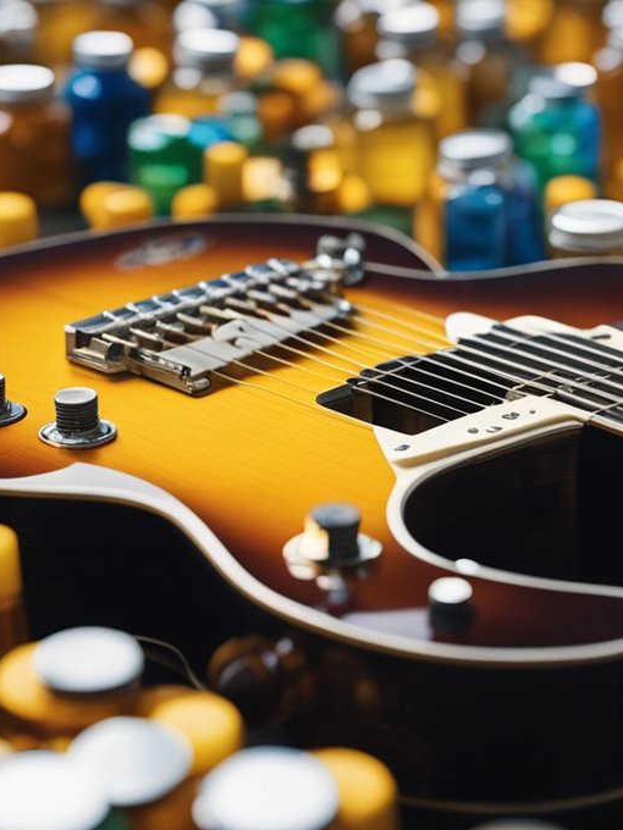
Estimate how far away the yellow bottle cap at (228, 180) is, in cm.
189.1
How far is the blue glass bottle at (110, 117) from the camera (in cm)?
204.0
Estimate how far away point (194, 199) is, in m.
1.876
